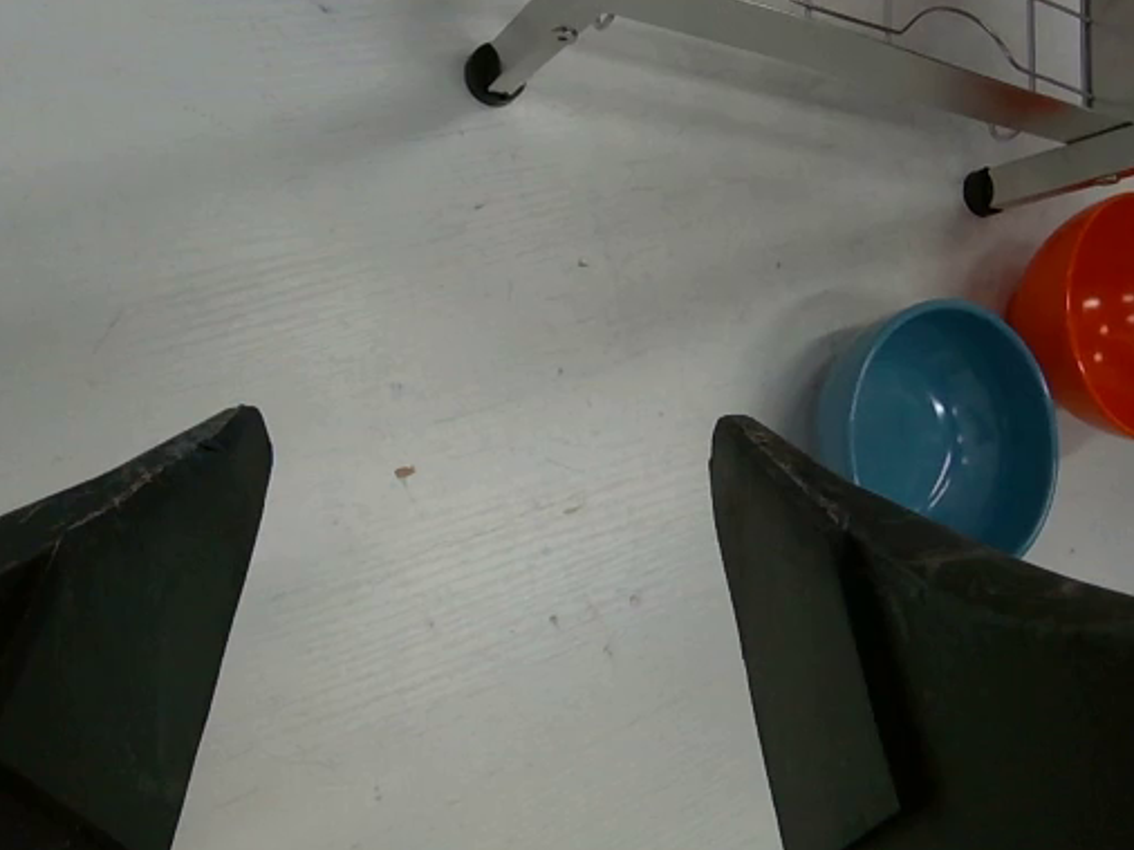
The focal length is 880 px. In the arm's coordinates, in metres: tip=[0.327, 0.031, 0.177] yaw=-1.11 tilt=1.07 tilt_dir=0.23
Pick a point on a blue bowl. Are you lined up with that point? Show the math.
Blue bowl: at (933, 411)
Going straight down, the gripper lands at: (321, 447)
Gap right in the picture ≈ 0.273 m
Gap up in the picture ≈ 0.017 m
Picture right, in the arm's axes = (cos(yaw), sin(yaw)) = (cos(-1.11), sin(-1.11)) = (0.445, -0.896)
Picture up, in the arm's axes = (-sin(yaw), cos(yaw)) = (0.896, 0.445)
Move = gap right × picture right + gap up × picture up = 0.273 × (0.445, -0.896) + 0.017 × (0.896, 0.445) = (0.137, -0.237) m
New position = tip + move = (0.327, 0.031) + (0.137, -0.237) = (0.464, -0.206) m
Distance to move = √(0.137² + (-0.237)²) = 0.274 m
Lined up (within 0.02 m)? 0.274 ≥ 0.02, so no
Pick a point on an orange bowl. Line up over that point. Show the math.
Orange bowl: at (1119, 310)
Going straight down, the gripper lands at: (321, 447)
Gap right in the picture ≈ 0.378 m
Gap up in the picture ≈ 0.067 m
Picture right, in the arm's axes = (cos(yaw), sin(yaw)) = (cos(-1.11), sin(-1.11)) = (0.445, -0.896)
Picture up, in the arm's axes = (-sin(yaw), cos(yaw)) = (0.896, 0.445)
Move = gap right × picture right + gap up × picture up = 0.378 × (0.445, -0.896) + 0.067 × (0.896, 0.445) = (0.228, -0.309) m
New position = tip + move = (0.327, 0.031) + (0.228, -0.309) = (0.555, -0.278) m
Distance to move = √(0.228² + (-0.309)²) = 0.384 m
Lined up before the move (within 0.02 m)? 0.384 ≥ 0.02, so no
